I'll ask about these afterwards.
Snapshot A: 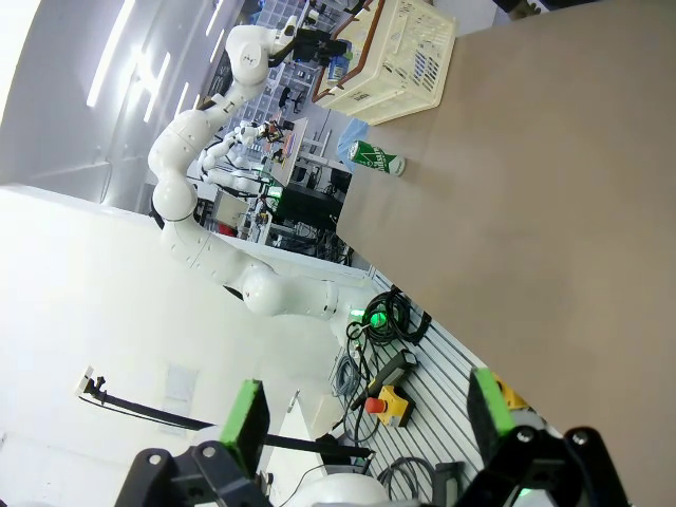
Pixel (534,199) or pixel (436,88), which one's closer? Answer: Pixel (534,199).
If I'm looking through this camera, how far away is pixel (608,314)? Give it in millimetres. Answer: About 354 mm.
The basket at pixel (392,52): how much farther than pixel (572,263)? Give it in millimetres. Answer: About 318 mm.
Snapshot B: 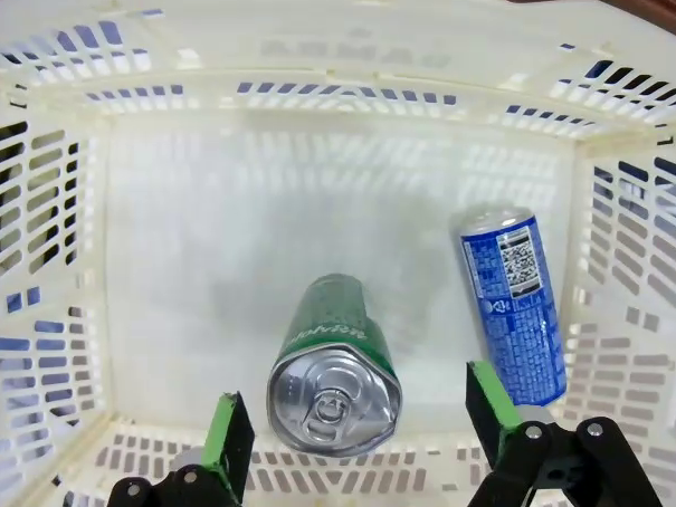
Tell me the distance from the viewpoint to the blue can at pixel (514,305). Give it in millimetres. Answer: About 231 mm.
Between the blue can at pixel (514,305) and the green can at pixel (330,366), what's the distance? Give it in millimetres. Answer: About 148 mm.
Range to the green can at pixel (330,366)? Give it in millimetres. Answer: About 135 mm.
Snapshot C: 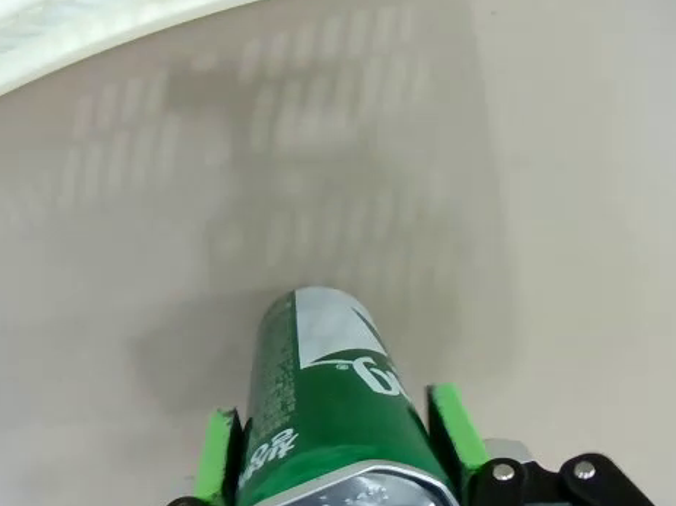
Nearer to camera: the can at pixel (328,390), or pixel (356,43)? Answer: The can at pixel (328,390).
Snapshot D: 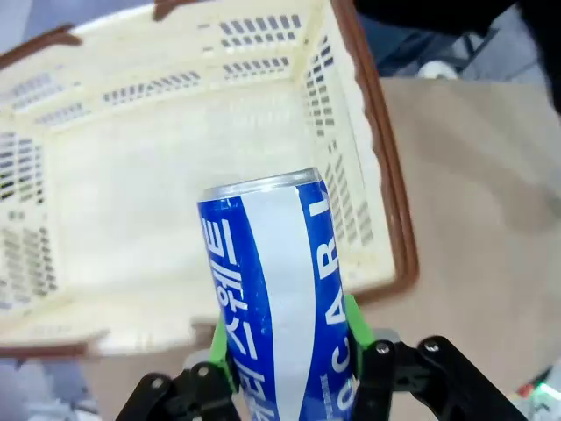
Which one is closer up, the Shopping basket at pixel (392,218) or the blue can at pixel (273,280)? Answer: The blue can.
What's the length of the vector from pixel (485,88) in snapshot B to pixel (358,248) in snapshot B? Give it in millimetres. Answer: About 134 mm.
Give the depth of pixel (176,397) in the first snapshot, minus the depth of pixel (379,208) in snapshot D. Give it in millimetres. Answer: 1134 mm.
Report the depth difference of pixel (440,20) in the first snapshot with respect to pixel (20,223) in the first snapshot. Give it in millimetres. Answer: About -329 mm.
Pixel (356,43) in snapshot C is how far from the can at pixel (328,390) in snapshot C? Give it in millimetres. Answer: About 146 mm.
